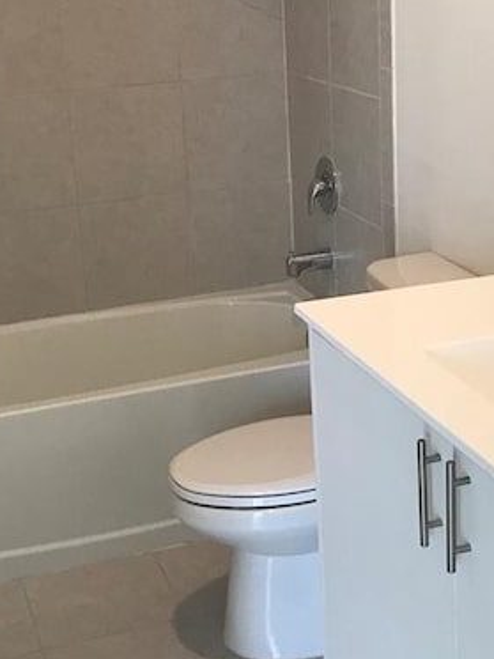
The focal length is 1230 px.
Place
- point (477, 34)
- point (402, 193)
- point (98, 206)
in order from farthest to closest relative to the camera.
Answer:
point (98, 206) > point (402, 193) > point (477, 34)

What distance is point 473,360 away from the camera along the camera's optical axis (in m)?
1.80

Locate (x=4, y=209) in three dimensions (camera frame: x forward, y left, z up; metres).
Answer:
(3.42, 0.67, 0.33)

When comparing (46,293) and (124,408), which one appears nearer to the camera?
(124,408)

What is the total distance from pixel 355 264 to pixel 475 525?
180 centimetres

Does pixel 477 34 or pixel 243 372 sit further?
pixel 243 372

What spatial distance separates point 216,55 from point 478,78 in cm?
124

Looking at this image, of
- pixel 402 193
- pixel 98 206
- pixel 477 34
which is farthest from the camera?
pixel 98 206

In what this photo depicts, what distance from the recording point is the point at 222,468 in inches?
99.0

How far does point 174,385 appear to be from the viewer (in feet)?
9.93

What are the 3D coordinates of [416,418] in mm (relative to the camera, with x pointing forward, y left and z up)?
(1623, -224, -117)

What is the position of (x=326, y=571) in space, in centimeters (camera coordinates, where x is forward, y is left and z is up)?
(210, -14, -41)

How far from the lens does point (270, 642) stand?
2.57 meters

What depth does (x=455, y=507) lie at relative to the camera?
1.54m

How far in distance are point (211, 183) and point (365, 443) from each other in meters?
1.91

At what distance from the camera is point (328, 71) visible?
3.22 meters

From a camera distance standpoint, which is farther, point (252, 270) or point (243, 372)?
point (252, 270)

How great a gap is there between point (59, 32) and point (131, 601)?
5.04 feet

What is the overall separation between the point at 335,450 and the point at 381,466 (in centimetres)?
20

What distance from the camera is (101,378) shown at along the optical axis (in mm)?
3576

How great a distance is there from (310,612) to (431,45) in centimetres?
122

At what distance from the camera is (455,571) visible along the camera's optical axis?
1569mm

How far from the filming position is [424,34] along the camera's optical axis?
264 centimetres
